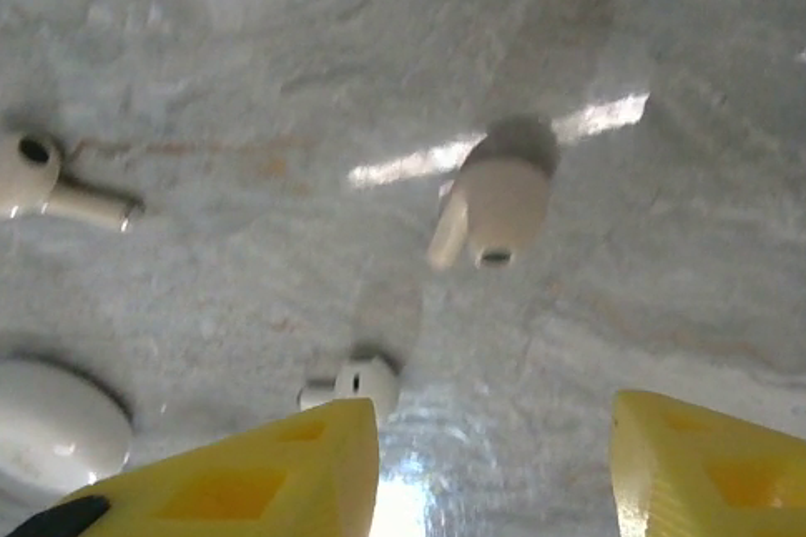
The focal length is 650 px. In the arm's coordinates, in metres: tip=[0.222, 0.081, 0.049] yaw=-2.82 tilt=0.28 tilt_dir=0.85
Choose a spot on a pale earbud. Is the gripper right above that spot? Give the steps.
Pale earbud: at (22, 183)
Spot straight below the gripper: (541, 257)
Offset right in the image ≈ -0.106 m
Offset up in the image ≈ 0.009 m
Image right, in the arm's axes = (cos(yaw), sin(yaw)) = (cos(-2.82), sin(-2.82)) = (-0.949, -0.316)
Image up, in the arm's axes = (-sin(yaw), cos(yaw)) = (0.316, -0.949)
Move = offset right × image right + offset up × image up = -0.106 × (-0.949, -0.316) + 0.009 × (0.316, -0.949) = (0.103, 0.025) m
Target = tip + move = (0.222, 0.081) + (0.103, 0.025) = (0.325, 0.106) m
Length of the move = √(0.103² + 0.025²) = 0.106 m
Lined up (within 0.02 m)? 0.106 ≥ 0.02, so no
